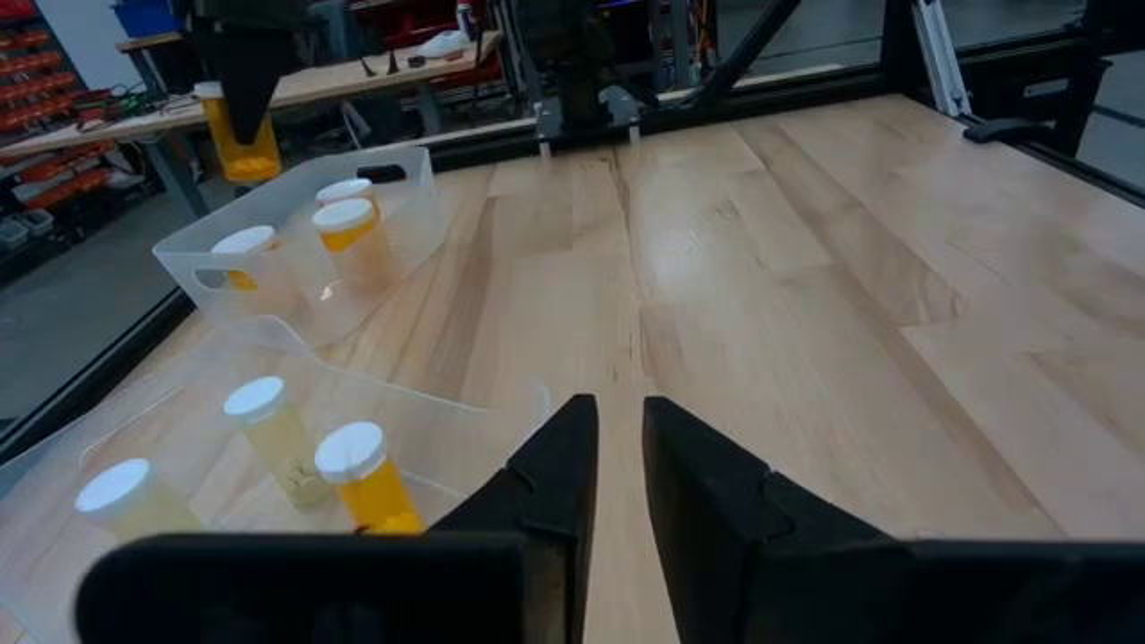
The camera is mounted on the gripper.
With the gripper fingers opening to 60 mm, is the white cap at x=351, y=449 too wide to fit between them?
no
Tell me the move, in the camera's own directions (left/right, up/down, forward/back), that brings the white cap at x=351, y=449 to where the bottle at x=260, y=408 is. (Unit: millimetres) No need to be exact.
left: 55 mm / up: 10 mm / forward: 37 mm
